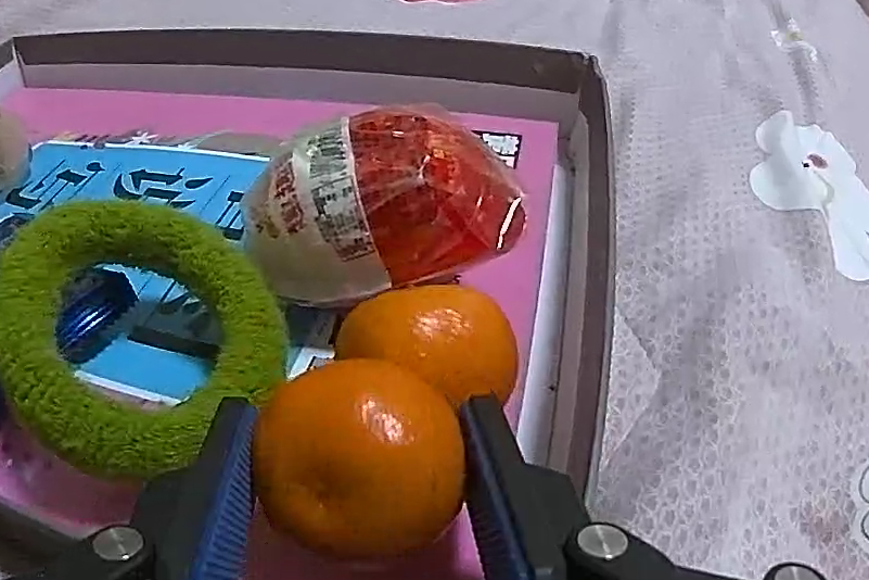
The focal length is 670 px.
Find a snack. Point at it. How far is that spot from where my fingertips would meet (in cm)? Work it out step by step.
Where the fingertips would meet: at (368, 428), depth ≈ 12.9 cm
Snack: at (390, 197), depth ≈ 15.5 cm
Ahead = object depth - fingertip depth = 15.5 - 12.9 = 2.6 cm
Right of the fingertips ≈ 0.5 cm
Down from the fingertips ≈ -4.7 cm
Straight-line distance = √(ahead² + right² + down²) = √(2.6² + 0.5² + (-4.7)²) = 5.4 cm
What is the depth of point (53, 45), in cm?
32.0
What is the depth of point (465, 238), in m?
0.160
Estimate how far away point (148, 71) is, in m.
0.308
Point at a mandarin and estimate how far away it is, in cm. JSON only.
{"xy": [359, 446], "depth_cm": 9.9}
